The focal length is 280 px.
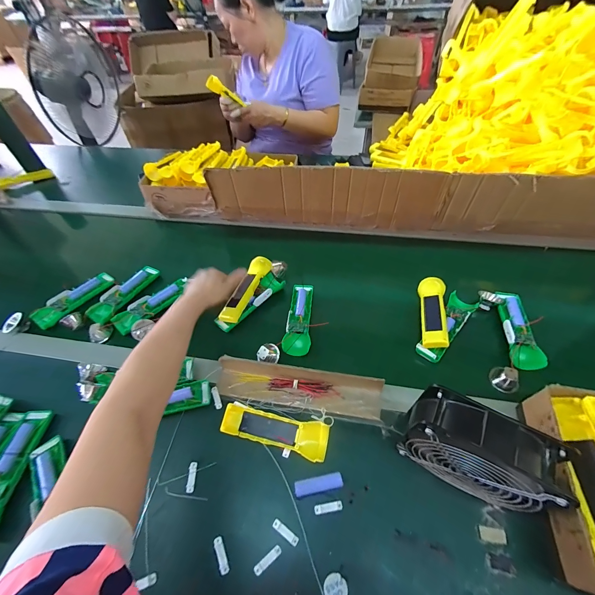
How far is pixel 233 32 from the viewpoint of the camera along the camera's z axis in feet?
3.344

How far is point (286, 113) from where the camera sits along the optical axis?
0.982 m

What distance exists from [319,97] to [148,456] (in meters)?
1.169

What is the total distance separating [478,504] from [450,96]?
3.280 ft

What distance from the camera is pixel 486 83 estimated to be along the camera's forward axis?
750 millimetres

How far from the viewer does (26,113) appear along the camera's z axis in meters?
1.785

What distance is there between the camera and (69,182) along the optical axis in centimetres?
106.6

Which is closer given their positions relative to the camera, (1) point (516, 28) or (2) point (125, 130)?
(1) point (516, 28)

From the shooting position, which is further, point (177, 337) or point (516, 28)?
point (516, 28)

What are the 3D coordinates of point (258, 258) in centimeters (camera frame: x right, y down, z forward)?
(-8.6, -8.6, 62.8)

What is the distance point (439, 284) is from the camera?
1.913 feet

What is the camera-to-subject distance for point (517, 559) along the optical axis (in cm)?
34.7

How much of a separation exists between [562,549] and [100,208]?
4.467ft

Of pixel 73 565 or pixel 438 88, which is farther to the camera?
pixel 438 88

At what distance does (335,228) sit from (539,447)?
59.7 centimetres

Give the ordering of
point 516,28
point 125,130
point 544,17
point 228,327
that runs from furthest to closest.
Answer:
point 125,130 > point 544,17 > point 516,28 > point 228,327

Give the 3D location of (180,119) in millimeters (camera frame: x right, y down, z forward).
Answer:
(-634, -962, 1538)

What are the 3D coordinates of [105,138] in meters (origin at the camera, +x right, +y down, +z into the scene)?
(-0.927, -0.768, 1.376)

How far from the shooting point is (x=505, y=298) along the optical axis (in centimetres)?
57.2

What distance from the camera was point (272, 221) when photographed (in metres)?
0.794

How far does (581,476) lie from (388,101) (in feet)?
4.096

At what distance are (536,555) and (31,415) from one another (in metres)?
0.760

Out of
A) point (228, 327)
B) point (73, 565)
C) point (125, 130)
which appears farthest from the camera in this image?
point (125, 130)
